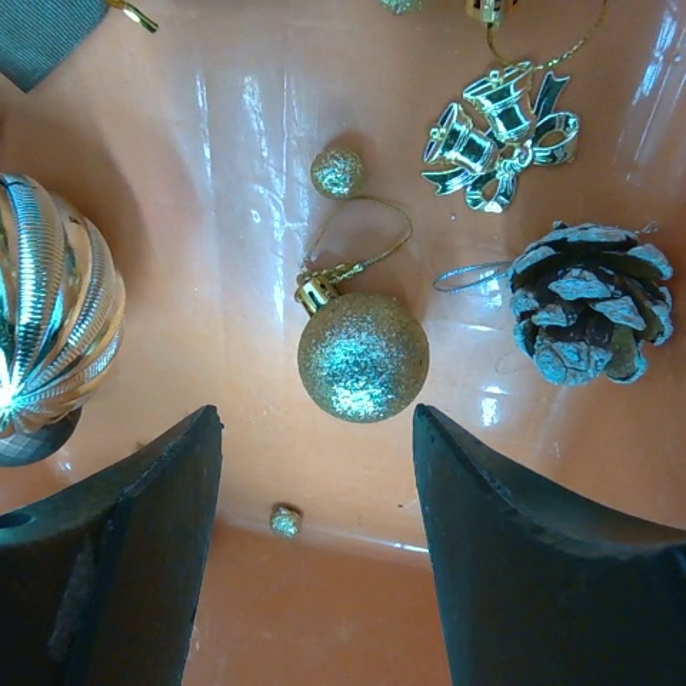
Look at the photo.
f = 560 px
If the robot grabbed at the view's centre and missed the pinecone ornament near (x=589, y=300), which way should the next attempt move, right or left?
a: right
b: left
a

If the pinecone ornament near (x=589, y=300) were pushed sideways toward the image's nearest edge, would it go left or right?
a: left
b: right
b

